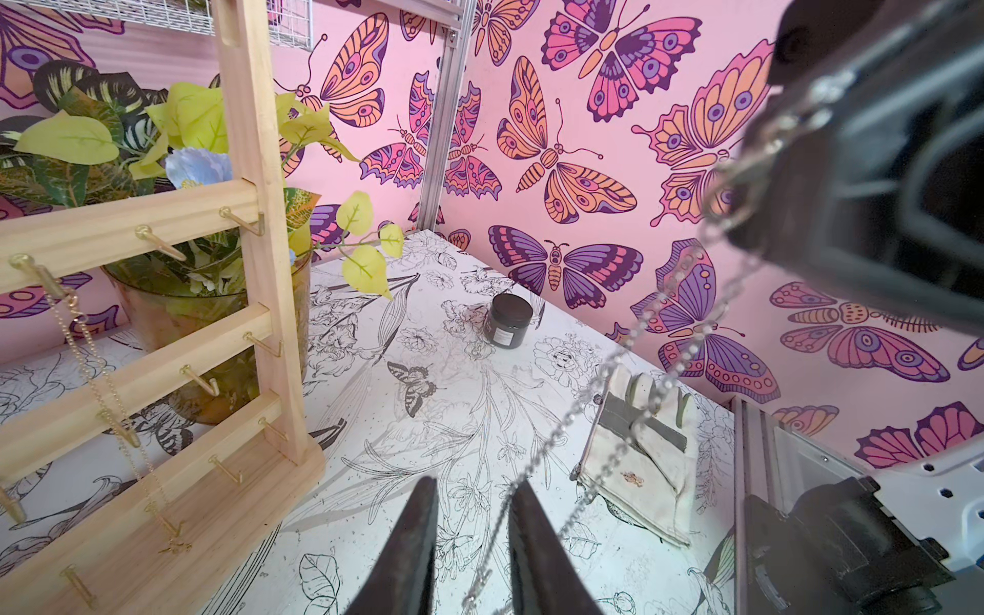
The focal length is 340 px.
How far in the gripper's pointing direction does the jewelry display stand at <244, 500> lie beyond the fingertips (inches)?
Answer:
5.4 in
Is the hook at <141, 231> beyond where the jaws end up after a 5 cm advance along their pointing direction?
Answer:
yes
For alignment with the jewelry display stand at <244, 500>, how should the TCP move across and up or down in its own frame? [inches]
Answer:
8.1 in left, then 7.9 in down
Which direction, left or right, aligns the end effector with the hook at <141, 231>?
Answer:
left
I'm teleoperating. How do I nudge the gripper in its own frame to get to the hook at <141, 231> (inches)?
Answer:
6.3 in left, then 1.6 in up, then 3.9 in forward
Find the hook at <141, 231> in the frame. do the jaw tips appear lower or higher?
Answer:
lower
